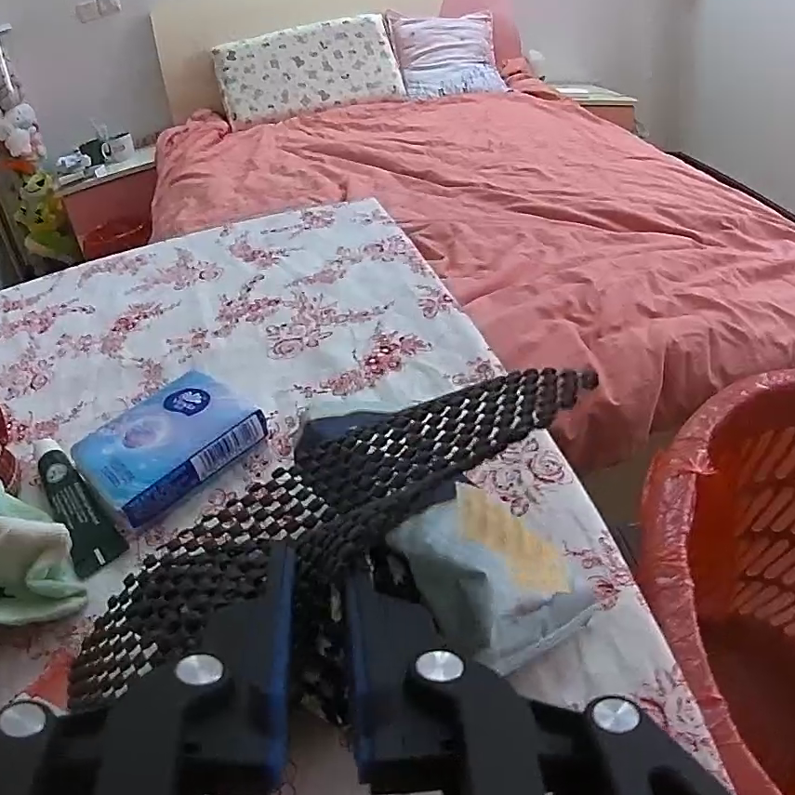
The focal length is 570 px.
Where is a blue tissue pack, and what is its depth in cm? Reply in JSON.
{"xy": [171, 446], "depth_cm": 22.8}
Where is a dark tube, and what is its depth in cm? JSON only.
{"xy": [74, 508], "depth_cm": 22.5}
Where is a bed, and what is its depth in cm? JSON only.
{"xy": [600, 225], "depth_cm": 96.0}
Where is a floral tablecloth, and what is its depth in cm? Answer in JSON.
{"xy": [152, 317], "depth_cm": 35.3}
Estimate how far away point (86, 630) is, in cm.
18.8
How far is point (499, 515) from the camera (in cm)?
16.8
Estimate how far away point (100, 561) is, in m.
0.212
